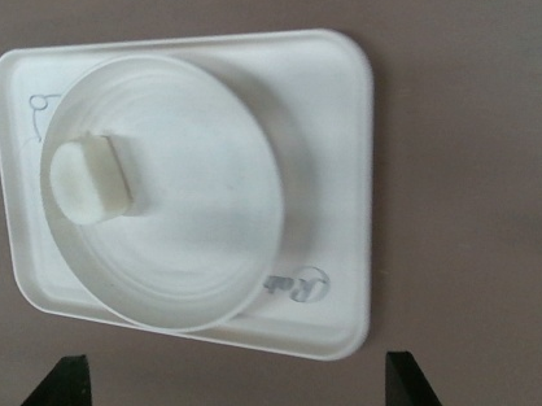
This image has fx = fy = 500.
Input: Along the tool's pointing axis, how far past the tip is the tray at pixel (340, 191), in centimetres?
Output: 16.7 cm.
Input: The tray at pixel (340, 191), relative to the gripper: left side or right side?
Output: Right.
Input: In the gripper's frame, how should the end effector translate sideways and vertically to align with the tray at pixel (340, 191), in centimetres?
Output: Right by 5.7 cm / up by 3.3 cm.
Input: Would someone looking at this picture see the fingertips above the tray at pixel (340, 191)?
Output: No.
